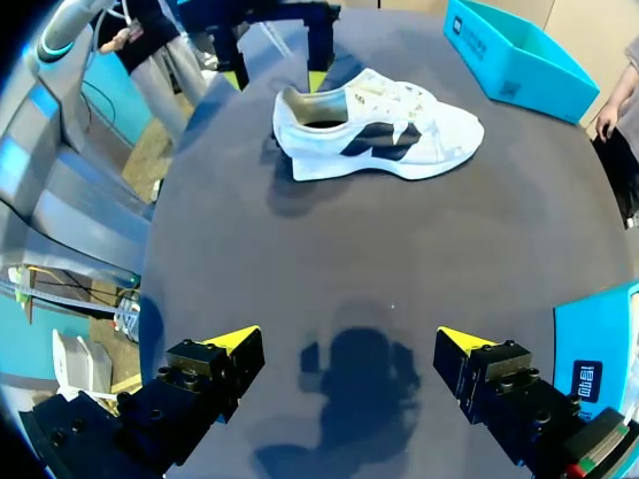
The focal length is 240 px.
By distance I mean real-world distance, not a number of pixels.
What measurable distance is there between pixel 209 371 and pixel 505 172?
1.364 feet

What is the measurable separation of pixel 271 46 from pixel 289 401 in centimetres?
78.9

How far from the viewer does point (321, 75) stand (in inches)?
7.84

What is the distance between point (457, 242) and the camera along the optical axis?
0.872ft

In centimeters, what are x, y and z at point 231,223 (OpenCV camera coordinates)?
(-12.6, -2.3, 33.0)

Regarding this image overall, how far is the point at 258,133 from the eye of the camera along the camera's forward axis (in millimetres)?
381

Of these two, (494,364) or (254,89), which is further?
(254,89)

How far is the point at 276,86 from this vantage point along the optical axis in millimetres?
425

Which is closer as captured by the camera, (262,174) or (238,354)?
(238,354)

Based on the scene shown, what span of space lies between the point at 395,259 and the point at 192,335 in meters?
0.293

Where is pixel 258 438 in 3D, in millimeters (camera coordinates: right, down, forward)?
(-90, 255, 228)

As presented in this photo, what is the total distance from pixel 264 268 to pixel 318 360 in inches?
5.11

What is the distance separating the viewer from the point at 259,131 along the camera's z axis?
383mm

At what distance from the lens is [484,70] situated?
31.8cm

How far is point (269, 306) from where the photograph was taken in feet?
0.927

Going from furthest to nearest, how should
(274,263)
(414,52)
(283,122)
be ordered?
(414,52)
(274,263)
(283,122)

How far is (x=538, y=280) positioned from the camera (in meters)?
0.225
